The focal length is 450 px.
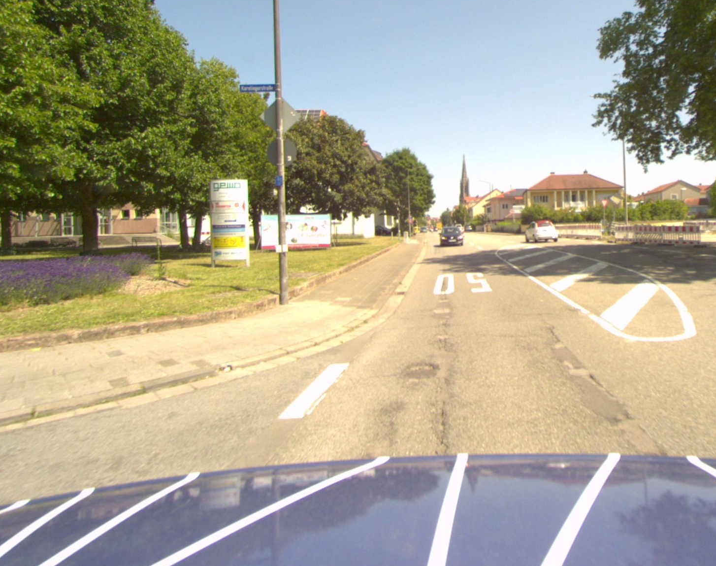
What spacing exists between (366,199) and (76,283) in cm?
2224

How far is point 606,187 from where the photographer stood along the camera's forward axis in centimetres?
6330

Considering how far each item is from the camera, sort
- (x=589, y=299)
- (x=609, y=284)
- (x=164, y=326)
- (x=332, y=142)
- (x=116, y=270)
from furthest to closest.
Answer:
(x=332, y=142)
(x=116, y=270)
(x=609, y=284)
(x=589, y=299)
(x=164, y=326)

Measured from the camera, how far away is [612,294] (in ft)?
29.6

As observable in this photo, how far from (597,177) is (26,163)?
73.1 metres

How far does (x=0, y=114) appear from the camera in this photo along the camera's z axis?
38.3 feet

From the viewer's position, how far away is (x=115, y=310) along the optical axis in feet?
30.6

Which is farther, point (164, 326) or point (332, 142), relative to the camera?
point (332, 142)

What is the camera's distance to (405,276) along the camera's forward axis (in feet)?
49.7

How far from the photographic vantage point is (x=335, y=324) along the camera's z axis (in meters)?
8.32

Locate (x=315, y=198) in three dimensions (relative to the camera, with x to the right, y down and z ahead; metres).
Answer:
(-2.44, -5.58, 30.46)

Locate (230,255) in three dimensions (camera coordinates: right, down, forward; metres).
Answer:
(-4.00, -0.99, 16.50)

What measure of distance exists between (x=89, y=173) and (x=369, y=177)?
18.2m

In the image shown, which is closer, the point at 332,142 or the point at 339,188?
the point at 332,142

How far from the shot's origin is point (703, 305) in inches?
280

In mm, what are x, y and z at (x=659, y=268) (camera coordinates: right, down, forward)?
(9456, -347, 12387)

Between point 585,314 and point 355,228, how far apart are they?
1748 inches

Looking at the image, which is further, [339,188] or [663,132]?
[339,188]

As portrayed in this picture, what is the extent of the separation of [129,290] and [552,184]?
68.5 m

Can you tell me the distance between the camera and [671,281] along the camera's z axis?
32.0 ft

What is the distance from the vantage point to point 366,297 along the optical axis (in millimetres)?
11104

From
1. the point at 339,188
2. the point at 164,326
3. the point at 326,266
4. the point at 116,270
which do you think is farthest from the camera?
the point at 339,188

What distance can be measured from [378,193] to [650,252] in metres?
18.0
